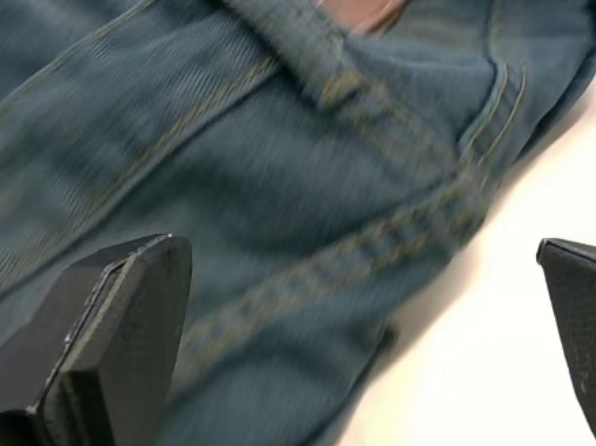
**Checking: how far is point [253, 351] from my camera right now?**
5.3 inches

**distance camera point [308, 98]**
6.0 inches

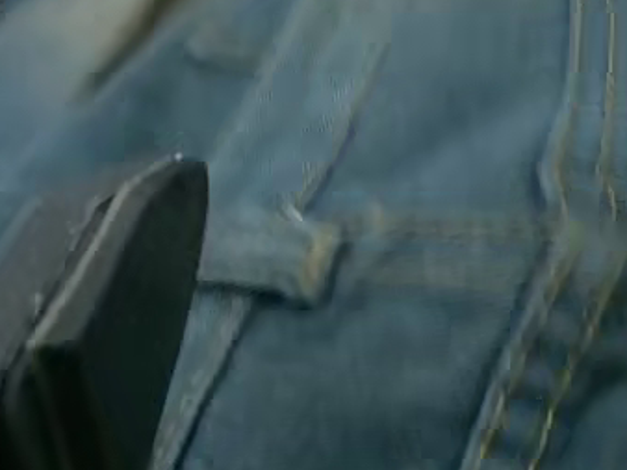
**Checking: how far is point [357, 75] from my camera right now?**
6.9 inches

**distance camera point [399, 372]**
4.7 inches

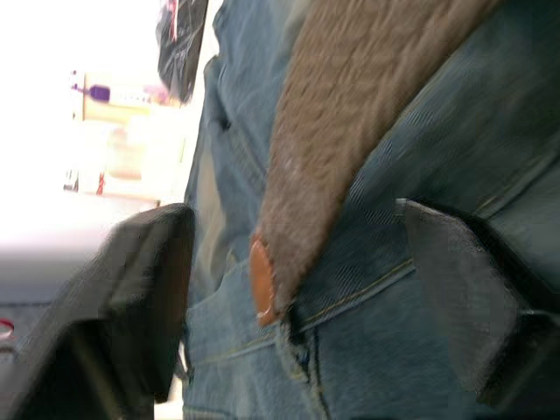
**Checking: how far is point [122, 78] from my camera right now?**
26.8 inches

**distance camera point [235, 138]**
11.7 inches

